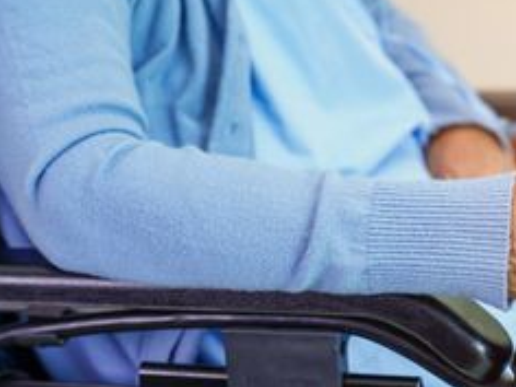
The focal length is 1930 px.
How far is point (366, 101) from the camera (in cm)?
138.4
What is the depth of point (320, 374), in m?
1.06
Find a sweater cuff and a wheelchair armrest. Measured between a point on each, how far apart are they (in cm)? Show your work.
Sweater cuff: pixel (442, 237), depth ≈ 100.4 cm
Wheelchair armrest: pixel (350, 313), depth ≈ 102.9 cm
Difference across the image ≈ 6.3 cm
Depth difference = 102.9 - 100.4 = 2.5 cm
Total distance = sqrt(difference across the image^2 + depth difference^2) = sqrt(6.3^2 + 2.5^2) = 6.8 cm
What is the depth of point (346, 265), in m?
1.01
